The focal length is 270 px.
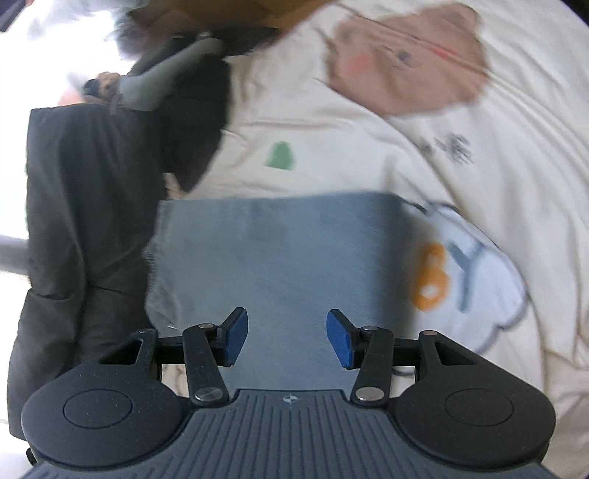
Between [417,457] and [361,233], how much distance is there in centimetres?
19.0

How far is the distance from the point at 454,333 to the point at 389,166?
144 mm

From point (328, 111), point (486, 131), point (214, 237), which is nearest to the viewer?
point (486, 131)

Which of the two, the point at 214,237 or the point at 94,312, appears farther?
the point at 94,312

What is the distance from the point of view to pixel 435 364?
6.5 centimetres

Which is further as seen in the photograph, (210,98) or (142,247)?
(142,247)

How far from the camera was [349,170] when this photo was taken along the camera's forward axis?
0.252 metres

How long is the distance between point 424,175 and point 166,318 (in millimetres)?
481

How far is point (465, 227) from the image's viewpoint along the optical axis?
16.1 cm

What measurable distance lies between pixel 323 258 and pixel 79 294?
0.624 m

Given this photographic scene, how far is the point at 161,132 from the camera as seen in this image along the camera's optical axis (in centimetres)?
51.7

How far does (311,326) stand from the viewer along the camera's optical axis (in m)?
0.241

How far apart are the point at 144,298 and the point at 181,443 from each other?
655 mm

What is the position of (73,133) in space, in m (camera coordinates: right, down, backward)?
(-0.534, -0.286, -0.454)

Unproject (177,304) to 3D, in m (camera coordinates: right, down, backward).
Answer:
(-0.206, 0.095, -0.450)

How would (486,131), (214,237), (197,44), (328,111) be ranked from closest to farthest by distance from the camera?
(486,131) → (328,111) → (214,237) → (197,44)

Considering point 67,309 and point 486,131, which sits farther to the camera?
point 67,309

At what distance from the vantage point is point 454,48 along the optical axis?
0.174 meters

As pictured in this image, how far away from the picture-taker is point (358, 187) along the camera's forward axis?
0.796ft

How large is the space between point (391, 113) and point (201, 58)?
0.445m

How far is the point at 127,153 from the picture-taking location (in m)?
0.521

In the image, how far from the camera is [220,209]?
14.38 inches

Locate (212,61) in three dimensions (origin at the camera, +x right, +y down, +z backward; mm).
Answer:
(-159, -372, -427)
